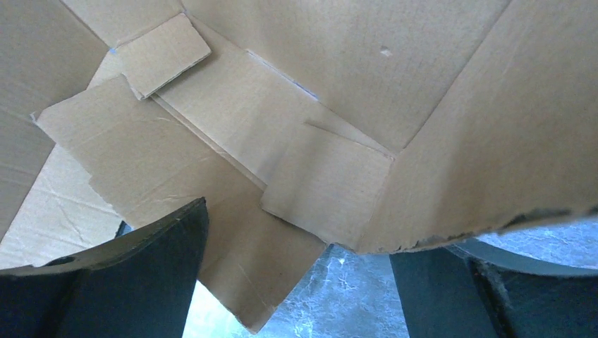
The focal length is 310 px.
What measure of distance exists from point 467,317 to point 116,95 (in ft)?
0.700

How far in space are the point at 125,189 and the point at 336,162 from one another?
119mm

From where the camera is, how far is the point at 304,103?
0.602 feet

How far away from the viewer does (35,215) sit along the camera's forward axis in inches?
7.52

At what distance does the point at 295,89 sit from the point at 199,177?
78 mm

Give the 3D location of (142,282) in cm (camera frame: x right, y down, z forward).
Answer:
(-4.4, 3.2, 8.6)

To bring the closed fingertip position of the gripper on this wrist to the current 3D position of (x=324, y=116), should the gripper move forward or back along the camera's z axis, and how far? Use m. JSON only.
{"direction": "forward", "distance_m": 0.029}

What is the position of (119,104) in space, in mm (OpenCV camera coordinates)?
(-112, -41, 190)

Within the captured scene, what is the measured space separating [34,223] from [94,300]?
0.174m

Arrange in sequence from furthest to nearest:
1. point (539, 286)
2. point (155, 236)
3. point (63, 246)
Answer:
point (63, 246) > point (155, 236) > point (539, 286)

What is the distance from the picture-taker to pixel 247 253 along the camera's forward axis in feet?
0.525

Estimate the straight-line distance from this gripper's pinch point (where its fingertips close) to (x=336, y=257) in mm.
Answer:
43

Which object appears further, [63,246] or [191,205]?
[63,246]

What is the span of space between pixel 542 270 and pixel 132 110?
208mm

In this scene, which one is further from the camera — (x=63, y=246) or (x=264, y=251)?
(x=63, y=246)

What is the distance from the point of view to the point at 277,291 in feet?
0.514

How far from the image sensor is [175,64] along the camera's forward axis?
0.190 metres

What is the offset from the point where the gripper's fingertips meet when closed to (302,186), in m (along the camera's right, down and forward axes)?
(0.005, -0.007, 0.021)

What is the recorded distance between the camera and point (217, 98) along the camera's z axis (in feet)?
0.630

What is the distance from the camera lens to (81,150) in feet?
0.582

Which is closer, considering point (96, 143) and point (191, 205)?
point (191, 205)

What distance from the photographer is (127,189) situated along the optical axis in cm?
17.0

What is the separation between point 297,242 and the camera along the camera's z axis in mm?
168

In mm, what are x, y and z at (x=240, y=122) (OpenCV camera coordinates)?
(-35, -29, 188)

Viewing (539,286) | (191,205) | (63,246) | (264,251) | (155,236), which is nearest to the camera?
(539,286)

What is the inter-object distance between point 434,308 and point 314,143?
0.343ft

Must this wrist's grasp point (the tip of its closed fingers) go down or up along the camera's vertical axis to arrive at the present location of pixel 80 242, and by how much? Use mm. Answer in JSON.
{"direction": "down", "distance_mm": 28}
